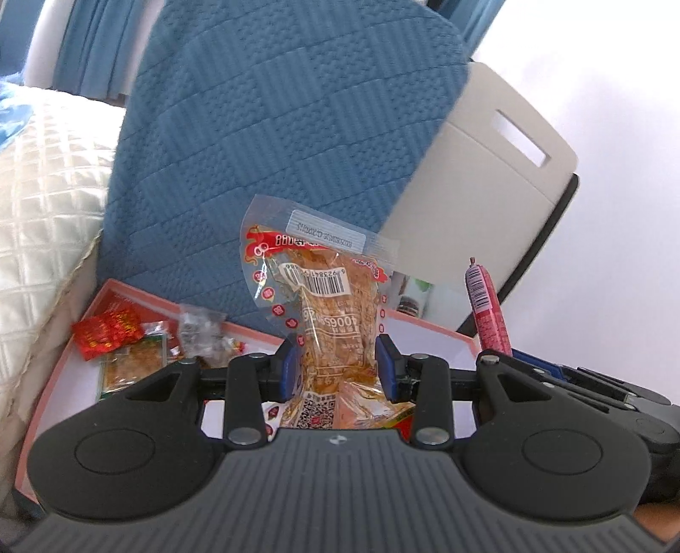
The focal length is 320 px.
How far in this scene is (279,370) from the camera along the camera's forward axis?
0.102 m

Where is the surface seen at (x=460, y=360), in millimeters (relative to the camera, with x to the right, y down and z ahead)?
(232, 168, 594)

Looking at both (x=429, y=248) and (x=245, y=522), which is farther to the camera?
(x=429, y=248)

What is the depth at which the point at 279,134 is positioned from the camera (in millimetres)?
323

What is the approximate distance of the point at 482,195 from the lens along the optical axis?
1.491 feet

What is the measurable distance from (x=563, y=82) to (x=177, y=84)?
3.460 feet

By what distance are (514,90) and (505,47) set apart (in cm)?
104.4

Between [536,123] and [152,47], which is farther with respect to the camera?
[536,123]

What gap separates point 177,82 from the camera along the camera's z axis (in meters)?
0.268

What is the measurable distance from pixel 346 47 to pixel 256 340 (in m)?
0.428

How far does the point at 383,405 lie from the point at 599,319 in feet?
2.152

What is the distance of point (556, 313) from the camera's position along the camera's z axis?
63.5cm

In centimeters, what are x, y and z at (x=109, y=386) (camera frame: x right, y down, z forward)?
(-29.3, 14.0, 31.0)

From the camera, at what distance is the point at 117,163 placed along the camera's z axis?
30.3 centimetres

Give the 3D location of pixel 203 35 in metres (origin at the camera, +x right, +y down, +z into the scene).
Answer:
(-0.144, -0.248, 0.242)

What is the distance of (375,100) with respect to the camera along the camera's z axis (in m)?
0.312

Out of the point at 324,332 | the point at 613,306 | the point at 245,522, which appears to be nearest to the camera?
the point at 245,522

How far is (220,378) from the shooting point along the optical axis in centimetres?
9.2

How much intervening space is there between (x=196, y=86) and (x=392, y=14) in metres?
0.223

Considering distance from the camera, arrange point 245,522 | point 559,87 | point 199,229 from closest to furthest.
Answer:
point 245,522, point 199,229, point 559,87

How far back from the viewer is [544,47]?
773mm

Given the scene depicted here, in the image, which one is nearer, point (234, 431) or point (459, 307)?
point (234, 431)

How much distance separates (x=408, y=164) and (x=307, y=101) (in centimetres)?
13.5
